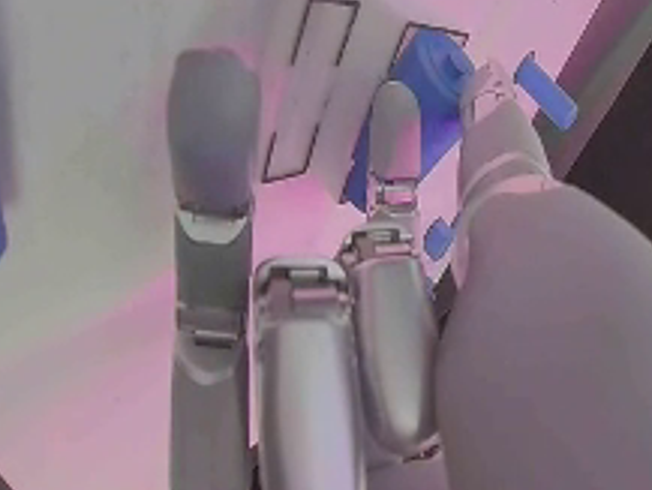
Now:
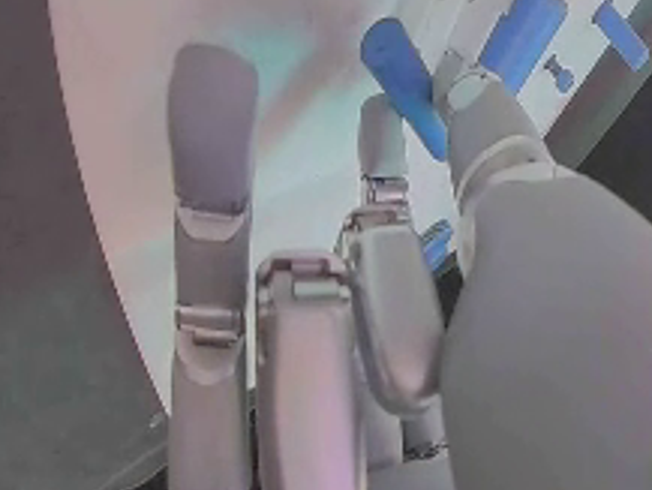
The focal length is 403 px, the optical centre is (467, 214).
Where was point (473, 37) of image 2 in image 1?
[353, 104]
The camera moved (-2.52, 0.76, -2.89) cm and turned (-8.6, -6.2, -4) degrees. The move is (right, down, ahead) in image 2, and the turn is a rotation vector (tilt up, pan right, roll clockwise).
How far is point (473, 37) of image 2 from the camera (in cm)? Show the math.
Match in image 1: (353, 104)
Lens distortion: too large to triangulate
Estimated depth ~ 15.7 cm
